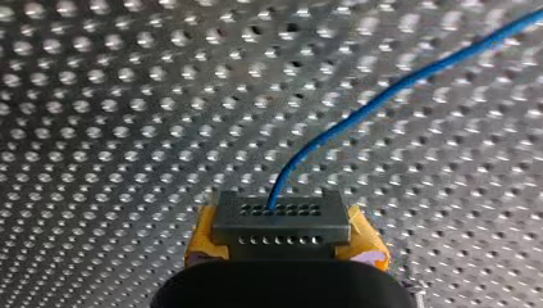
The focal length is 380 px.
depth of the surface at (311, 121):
0.233 m.
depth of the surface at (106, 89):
0.240 m.
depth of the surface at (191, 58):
0.219 m.
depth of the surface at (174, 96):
0.237 m.
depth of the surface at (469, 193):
0.250 m.
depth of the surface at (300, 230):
0.112 m.
